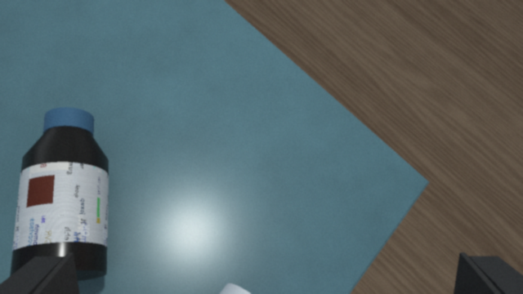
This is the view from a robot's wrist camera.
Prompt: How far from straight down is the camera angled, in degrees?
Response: 27

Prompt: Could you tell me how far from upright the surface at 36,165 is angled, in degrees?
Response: 61

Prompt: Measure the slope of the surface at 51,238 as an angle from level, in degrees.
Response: 1

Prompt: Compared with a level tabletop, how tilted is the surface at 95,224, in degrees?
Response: 53

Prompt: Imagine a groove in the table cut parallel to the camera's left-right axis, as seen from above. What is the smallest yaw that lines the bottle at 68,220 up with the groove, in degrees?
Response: 83

